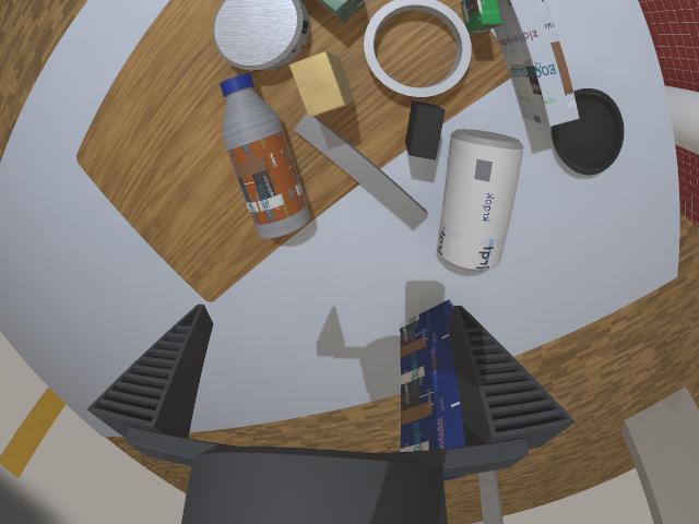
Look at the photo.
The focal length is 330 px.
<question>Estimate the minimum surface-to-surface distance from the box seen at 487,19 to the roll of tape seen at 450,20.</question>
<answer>0.5 cm</answer>
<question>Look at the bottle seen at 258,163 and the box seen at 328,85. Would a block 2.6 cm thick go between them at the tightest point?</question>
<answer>yep</answer>
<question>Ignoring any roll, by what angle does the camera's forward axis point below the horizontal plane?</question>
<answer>59 deg</answer>
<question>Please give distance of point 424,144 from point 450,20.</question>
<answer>11.7 cm</answer>
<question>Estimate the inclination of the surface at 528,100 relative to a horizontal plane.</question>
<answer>90 deg</answer>
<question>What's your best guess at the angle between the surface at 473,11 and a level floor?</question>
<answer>90 deg</answer>
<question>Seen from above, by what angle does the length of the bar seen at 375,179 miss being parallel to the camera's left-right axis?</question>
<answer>40 deg</answer>
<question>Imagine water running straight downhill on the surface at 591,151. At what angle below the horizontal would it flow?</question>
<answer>0 deg</answer>
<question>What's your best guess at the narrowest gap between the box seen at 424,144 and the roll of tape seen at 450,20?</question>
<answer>0.5 cm</answer>
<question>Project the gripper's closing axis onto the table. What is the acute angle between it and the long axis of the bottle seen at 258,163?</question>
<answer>76 deg</answer>
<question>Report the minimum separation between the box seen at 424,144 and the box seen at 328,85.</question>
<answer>5.3 cm</answer>
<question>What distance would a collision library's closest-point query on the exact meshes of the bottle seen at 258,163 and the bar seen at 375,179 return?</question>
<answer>1.0 cm</answer>
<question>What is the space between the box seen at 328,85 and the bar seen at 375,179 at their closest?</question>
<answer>1.1 cm</answer>
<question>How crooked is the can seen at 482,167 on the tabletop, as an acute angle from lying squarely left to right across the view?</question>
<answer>90 deg</answer>
